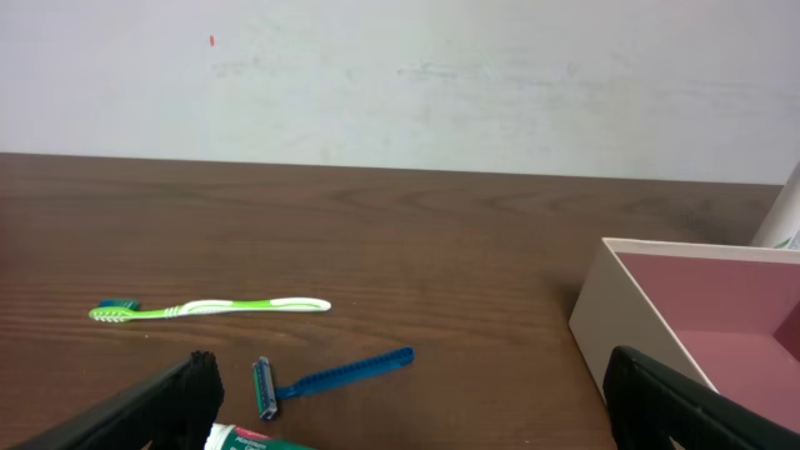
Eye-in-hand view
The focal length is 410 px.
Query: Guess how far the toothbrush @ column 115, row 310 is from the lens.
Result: 32.7 centimeters
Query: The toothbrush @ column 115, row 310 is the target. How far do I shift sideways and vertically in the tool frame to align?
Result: left: 23.4 centimeters; down: 13.4 centimeters
